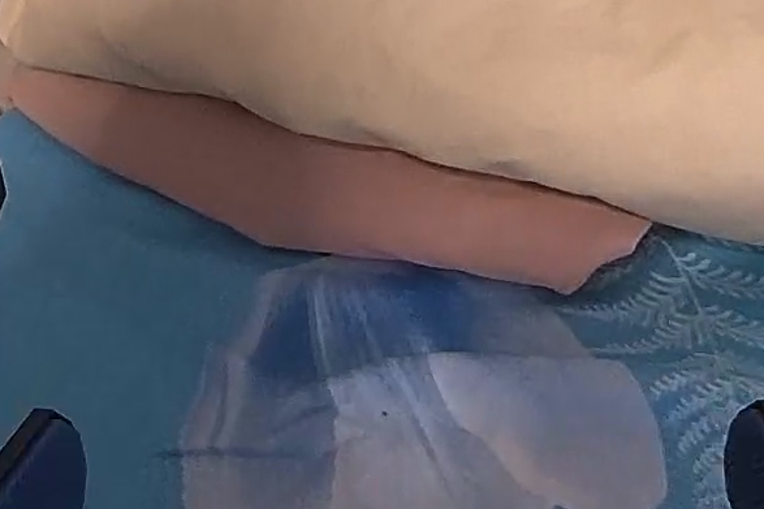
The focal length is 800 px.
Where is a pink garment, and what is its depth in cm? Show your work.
Location: (286, 189)
Edge pixels: (304, 250), (333, 142)
Size in pixels = sqrt((333 - 304)^2 + (250 - 142)^2) = 112 px
Real size: about 3.8 cm
Distance from the camera = focal length * real size / size in pixels = 800 * 3.8 / 112 = 27.1 cm
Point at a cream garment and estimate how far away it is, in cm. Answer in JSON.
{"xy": [577, 0], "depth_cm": 22.1}
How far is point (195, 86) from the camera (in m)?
0.297
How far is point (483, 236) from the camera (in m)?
0.233
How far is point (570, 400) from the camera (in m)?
0.198
